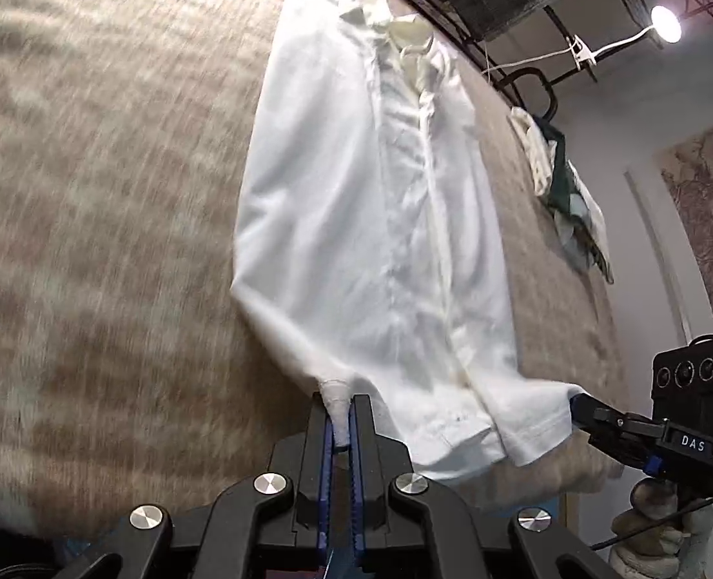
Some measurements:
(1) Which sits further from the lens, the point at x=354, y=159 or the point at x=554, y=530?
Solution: I think the point at x=354, y=159.
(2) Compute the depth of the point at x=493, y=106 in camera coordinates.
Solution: It's about 0.561 metres away.
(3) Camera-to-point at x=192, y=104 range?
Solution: Close to 0.174 metres.
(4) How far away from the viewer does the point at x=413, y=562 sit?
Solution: 0.065 metres from the camera.
